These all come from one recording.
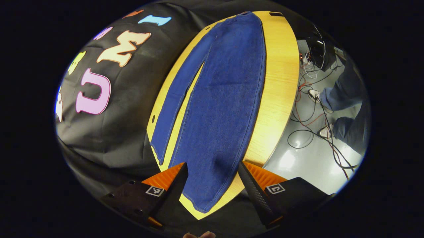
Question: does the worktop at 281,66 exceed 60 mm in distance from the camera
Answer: yes

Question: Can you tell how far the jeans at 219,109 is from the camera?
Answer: 207 mm

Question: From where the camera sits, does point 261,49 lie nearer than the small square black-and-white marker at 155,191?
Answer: no

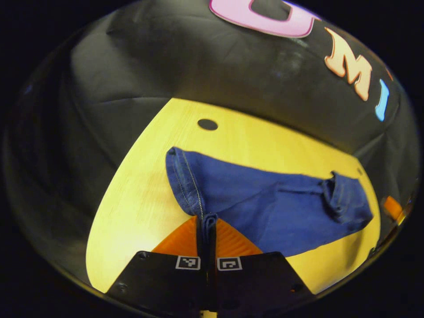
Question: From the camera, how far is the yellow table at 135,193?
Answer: 191 mm

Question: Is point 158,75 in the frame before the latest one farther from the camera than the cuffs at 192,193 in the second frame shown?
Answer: yes

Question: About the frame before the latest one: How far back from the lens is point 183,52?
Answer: 613 mm

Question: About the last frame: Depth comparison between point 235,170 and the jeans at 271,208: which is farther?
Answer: point 235,170

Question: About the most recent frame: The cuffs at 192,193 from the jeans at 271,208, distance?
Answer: 141 mm

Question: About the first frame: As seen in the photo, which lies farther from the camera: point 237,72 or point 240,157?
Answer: point 237,72

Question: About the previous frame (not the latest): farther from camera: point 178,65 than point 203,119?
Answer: yes

